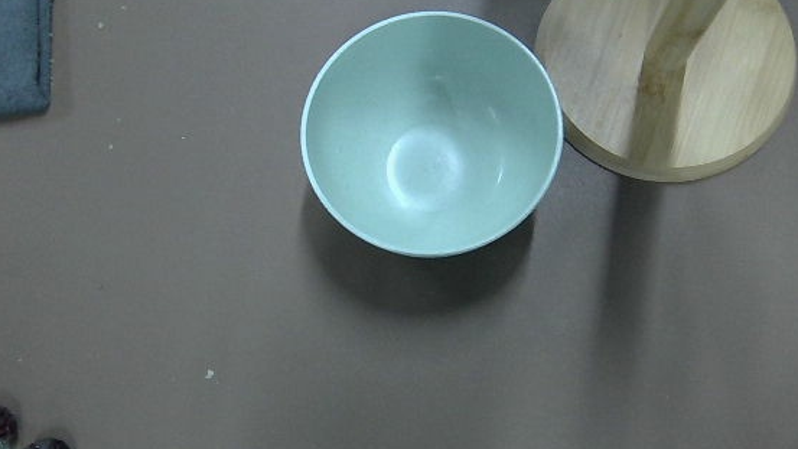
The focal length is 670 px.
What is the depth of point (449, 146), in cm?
38.7
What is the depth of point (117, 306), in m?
0.392
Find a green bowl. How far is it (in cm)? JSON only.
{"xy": [432, 117], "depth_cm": 38.8}
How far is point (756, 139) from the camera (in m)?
0.374
